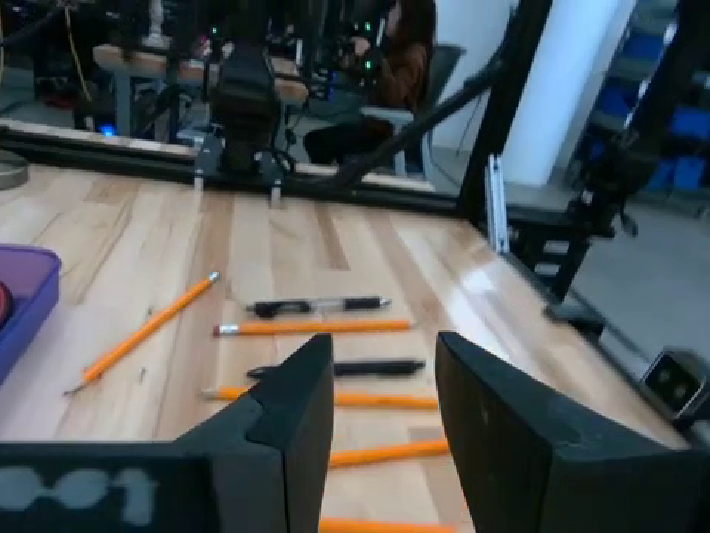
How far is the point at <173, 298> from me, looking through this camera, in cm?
41.7

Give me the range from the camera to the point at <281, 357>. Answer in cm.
37.5

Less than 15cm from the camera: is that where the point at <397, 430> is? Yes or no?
no

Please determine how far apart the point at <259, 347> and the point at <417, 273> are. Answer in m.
0.245

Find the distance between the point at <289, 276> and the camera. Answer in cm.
49.6

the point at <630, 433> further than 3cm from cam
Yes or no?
yes

